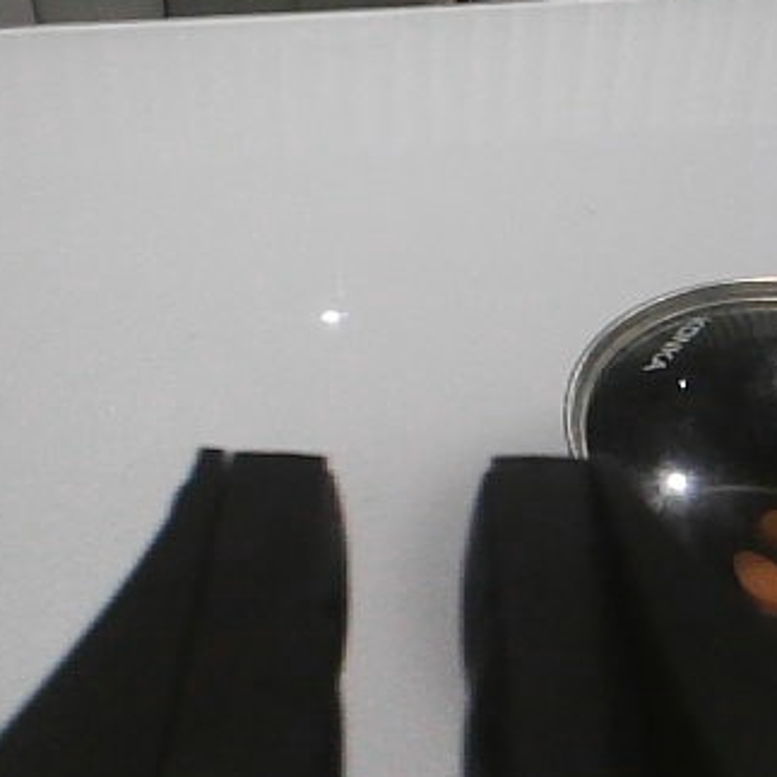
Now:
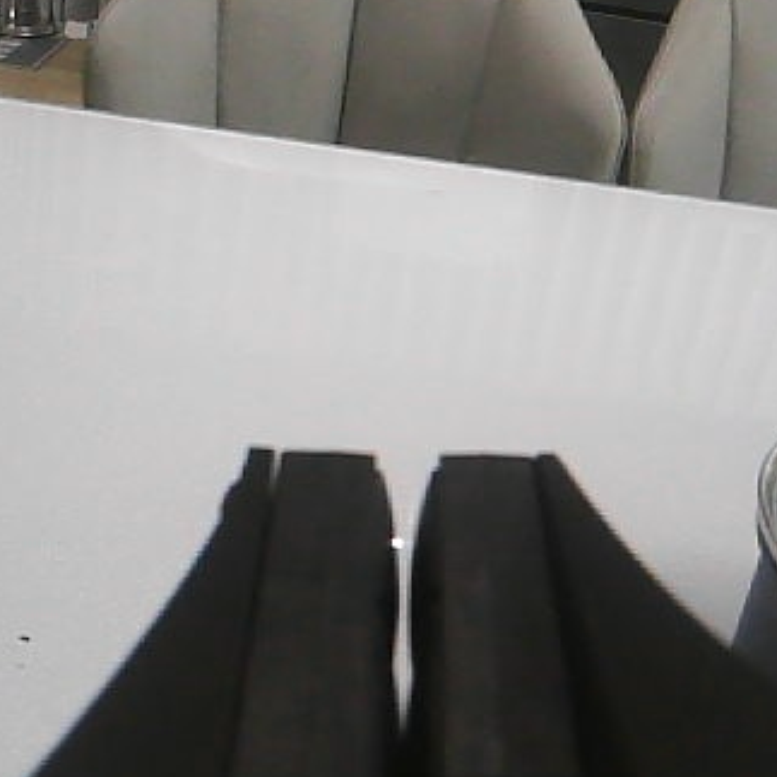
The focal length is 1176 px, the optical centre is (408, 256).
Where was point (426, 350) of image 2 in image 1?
[272, 249]
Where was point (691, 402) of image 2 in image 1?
[534, 248]
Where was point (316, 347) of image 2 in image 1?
[161, 273]
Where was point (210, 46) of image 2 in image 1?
out of view
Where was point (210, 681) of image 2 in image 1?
on the gripper
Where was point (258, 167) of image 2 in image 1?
[75, 63]
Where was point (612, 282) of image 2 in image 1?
[450, 124]
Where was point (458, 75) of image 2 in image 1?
out of view
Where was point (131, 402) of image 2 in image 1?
out of view
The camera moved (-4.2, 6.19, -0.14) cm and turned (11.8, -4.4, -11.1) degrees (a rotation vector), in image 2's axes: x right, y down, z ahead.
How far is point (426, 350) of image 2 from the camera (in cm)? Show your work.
Same point in image 1: (272, 249)
Lens distortion: small
Without the rotation = (272, 249) rotated by (-11.8, 4.4, 11.1) degrees = (341, 474)
Disparity in y = 474 − 350 = 124 px
Pixels from centre = 474 − 256 = 218 px
Depth = (focal length × move down − pixels from centre × move ahead) / disparity = (1176 × 6.19 − 218 × (-0.14)) / 124 = (7279.44 − (-30.52)) / 124 = 7309.96 / 124 = 59.0 cm
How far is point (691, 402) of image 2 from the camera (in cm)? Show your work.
Same point in image 1: (534, 248)
Lens distortion: small
Without the rotation = (534, 248) rotated by (-11.8, 4.4, 11.1) degrees = (605, 528)
Disparity in y = 528 − 402 = 126 px
Pixels from centre = 528 − 256 = 272 px
Depth = (focal length × move down − pixels from centre × move ahead) / disparity = (1176 × 6.19 − 272 × (-0.14)) / 126 = (7279.44 − (-38.08)) / 126 = 7317.52 / 126 = 58.1 cm
